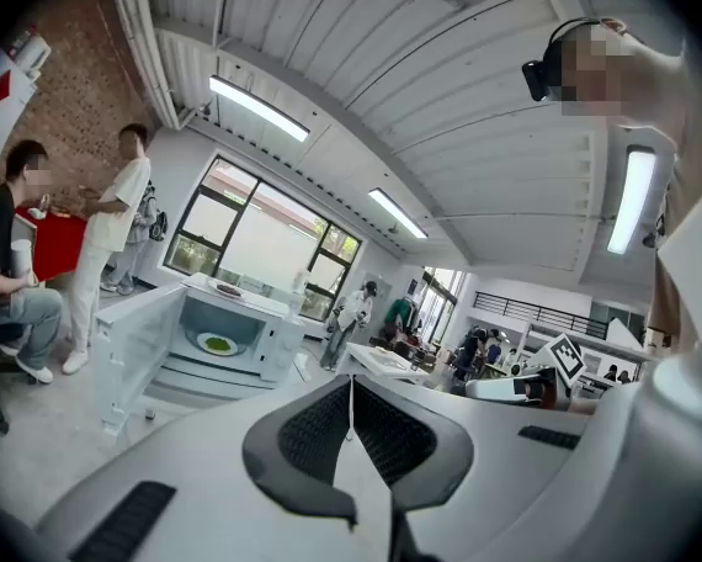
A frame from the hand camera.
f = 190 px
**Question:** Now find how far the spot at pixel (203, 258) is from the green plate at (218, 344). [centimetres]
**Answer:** ~324 centimetres

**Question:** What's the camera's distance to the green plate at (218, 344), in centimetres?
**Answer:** ~60 centimetres

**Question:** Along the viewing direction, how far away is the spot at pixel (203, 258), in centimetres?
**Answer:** ~289 centimetres

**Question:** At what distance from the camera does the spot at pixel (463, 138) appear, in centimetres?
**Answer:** ~135 centimetres

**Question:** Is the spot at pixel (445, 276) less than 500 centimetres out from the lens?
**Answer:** no

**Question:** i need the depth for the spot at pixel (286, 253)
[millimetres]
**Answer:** ~3766 millimetres

